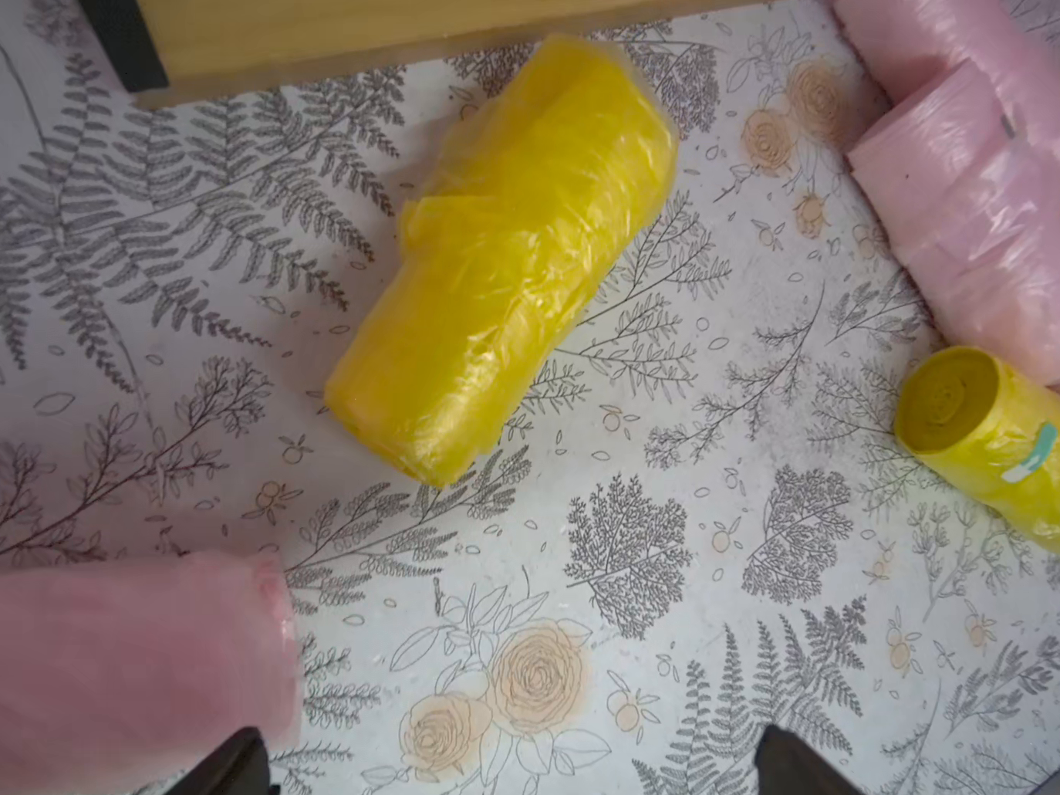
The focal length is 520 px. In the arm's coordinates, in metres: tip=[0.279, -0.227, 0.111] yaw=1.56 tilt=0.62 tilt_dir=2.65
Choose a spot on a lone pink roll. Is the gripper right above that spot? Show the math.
Lone pink roll: pixel (40, 663)
Spot straight below the gripper: (439, 622)
Gap right in the image ~ -0.096 m
Gap up in the image ~ 0.009 m (as if seen from straight overhead; perspective puts the point's pixel below the landing spot)
Image right, in the arm's axes = (cos(yaw), sin(yaw)) = (cos(1.56), sin(1.56)) = (0.011, 1.000)
Image up, in the arm's axes = (-sin(yaw), cos(yaw)) = (-1.000, 0.011)
Move = gap right * image right + gap up * image up = -0.096 * (0.011, 1.000) + 0.009 * (-1.000, 0.011) = (-0.010, -0.096) m
Target = tip + move = (0.279, -0.227) + (-0.010, -0.096) = (0.269, -0.323) m
Distance to move = sqrt((-0.010)**2 + (-0.096)**2) = 0.097 m
Lined up (within 0.02 m)? 0.097 >= 0.02, so no
